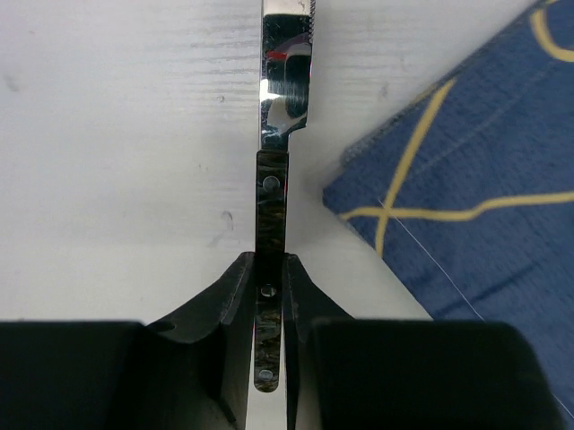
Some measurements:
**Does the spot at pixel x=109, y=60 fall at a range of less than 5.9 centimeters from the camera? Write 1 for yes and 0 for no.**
0

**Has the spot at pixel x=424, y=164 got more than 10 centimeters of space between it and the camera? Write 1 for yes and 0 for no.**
1

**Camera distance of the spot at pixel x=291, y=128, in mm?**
123

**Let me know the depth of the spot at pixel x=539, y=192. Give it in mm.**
151

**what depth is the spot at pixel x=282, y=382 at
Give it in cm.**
21

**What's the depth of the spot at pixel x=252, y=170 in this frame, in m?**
0.16

